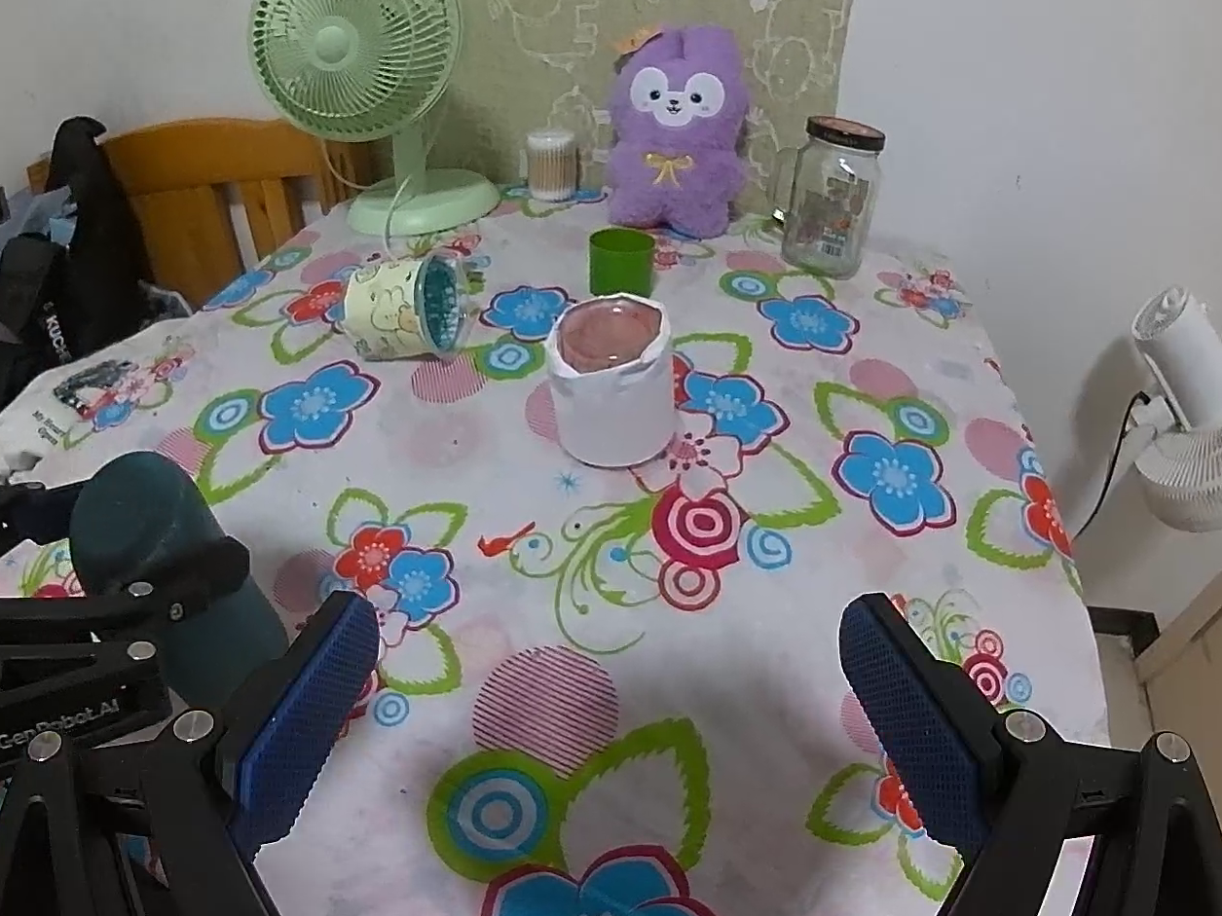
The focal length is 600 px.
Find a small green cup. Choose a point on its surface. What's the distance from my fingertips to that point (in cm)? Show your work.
Where the fingertips would meet: pixel (613, 597), depth ≈ 12.9 cm
Small green cup: pixel (620, 251), depth ≈ 47.3 cm
Ahead = object depth − fingertip depth = 47.3 − 12.9 = 34.4 cm
Right of the fingertips ≈ 0.9 cm
Down from the fingertips ≈ -18.4 cm
Total distance = √(ahead² + right² + down²) = √(34.4² + 0.9² + (-18.4)²) = 39.0 cm
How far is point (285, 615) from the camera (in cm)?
24.7
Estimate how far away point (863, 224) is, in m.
0.481
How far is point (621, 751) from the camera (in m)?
0.211
